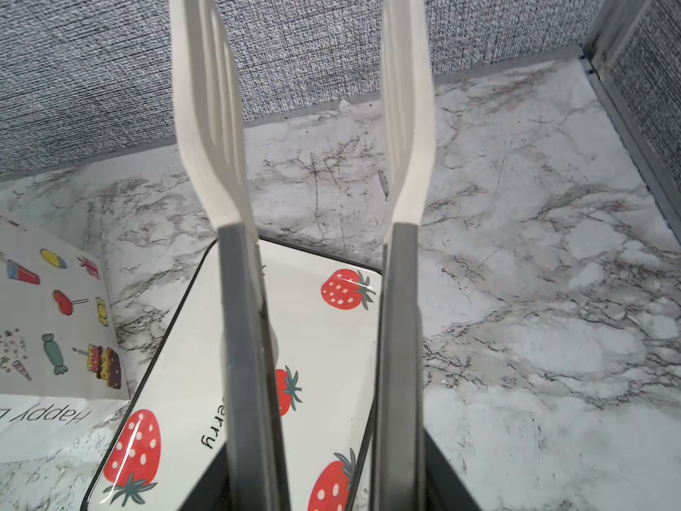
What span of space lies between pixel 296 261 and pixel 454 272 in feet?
0.628

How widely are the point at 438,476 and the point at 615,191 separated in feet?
1.438

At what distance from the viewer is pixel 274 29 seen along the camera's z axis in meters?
0.441

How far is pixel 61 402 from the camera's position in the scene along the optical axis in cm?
31.2

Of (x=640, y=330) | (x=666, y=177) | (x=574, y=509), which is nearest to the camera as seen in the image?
(x=574, y=509)

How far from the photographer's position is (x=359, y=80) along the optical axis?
20.16 inches

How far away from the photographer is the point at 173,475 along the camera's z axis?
1.114 ft

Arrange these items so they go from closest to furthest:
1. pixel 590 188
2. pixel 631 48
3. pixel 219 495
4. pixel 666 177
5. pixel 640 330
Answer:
pixel 219 495 → pixel 640 330 → pixel 590 188 → pixel 666 177 → pixel 631 48

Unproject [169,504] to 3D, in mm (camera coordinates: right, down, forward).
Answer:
(-178, 242, 330)

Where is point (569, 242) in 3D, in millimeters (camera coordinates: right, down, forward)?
(255, -14, 364)

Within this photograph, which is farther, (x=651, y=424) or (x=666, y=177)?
(x=666, y=177)

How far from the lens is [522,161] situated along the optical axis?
41.1cm

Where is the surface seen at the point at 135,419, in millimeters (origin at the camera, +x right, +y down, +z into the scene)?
(-236, 176, 362)

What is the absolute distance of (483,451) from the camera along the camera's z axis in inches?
12.01

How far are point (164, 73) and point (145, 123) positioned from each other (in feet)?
0.355

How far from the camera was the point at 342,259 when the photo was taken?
38.4 centimetres

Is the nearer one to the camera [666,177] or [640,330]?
[640,330]

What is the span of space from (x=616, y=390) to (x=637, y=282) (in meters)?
0.108

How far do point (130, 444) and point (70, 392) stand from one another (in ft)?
0.289

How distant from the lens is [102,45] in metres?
0.429

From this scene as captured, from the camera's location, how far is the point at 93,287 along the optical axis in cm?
41.9

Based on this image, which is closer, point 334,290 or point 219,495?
point 219,495

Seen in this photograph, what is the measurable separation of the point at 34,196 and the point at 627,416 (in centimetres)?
87.7
